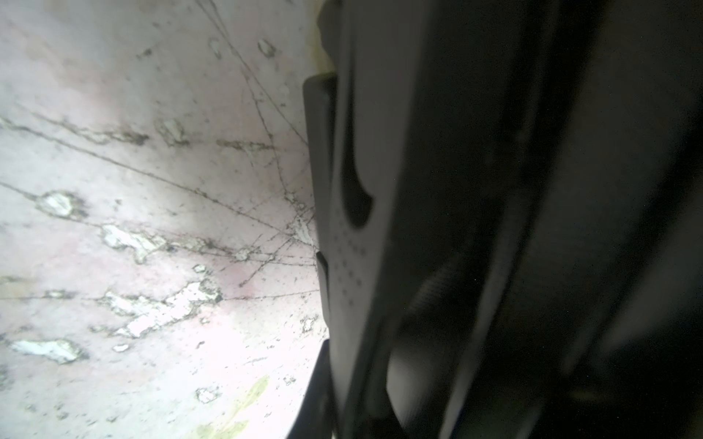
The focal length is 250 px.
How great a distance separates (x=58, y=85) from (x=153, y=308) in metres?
0.076

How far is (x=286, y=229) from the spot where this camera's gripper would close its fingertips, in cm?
5.8

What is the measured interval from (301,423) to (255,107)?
0.094 metres

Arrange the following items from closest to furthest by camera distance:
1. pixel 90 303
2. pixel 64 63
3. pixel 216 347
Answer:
1. pixel 64 63
2. pixel 90 303
3. pixel 216 347

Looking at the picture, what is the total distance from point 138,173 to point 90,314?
53mm

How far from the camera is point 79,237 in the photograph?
0.256ft

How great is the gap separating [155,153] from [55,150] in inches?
0.88

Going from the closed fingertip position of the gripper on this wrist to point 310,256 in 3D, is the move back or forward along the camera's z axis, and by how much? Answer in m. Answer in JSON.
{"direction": "forward", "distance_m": 0.038}

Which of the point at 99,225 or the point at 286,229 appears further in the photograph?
the point at 286,229

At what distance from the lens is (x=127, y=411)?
0.110 metres

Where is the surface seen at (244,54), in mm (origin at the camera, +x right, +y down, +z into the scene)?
(-35, -51, 84)

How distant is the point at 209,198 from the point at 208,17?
0.181ft

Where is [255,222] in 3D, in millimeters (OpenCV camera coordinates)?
(-41, 4, 108)

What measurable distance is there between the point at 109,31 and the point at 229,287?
9.1 cm

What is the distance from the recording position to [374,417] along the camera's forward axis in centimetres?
6.2

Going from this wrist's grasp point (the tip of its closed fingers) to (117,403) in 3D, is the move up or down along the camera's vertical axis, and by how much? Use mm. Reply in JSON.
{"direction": "down", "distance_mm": 26}

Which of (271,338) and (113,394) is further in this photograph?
(271,338)

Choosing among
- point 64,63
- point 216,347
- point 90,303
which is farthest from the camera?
point 216,347

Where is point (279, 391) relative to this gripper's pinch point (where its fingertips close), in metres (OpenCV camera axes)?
(-0.045, 0.059, 0.067)

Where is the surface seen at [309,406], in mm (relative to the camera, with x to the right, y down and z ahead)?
(-10, 47, 65)

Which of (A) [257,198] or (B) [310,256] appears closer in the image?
(A) [257,198]

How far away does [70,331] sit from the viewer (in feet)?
0.284

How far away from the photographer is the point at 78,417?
0.326 ft

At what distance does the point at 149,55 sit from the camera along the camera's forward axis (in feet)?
0.235

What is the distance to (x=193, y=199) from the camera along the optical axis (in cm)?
9.1

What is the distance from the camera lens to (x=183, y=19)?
0.238 ft

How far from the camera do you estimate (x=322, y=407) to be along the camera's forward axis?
6.4 centimetres
